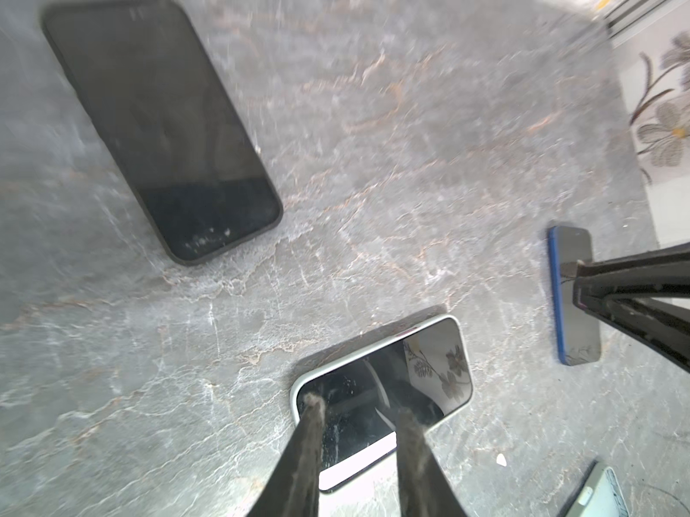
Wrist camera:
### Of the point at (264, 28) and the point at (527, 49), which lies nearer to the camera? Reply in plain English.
Should be the point at (264, 28).

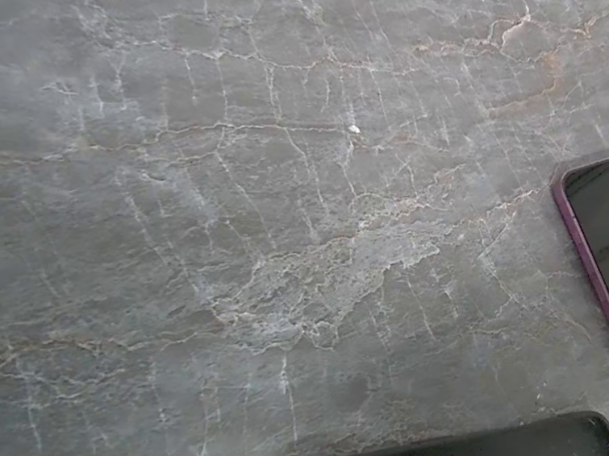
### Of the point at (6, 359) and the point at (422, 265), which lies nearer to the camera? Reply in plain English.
Should be the point at (6, 359).

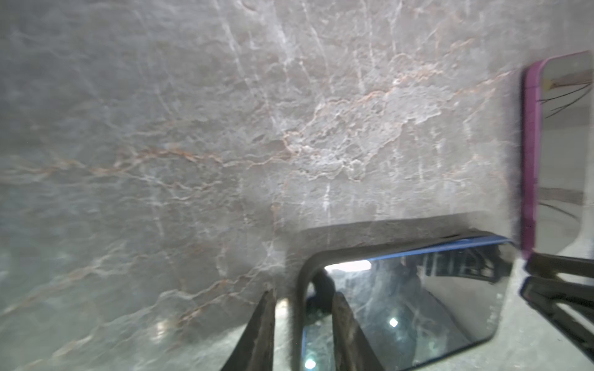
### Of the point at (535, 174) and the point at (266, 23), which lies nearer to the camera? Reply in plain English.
Should be the point at (266, 23).

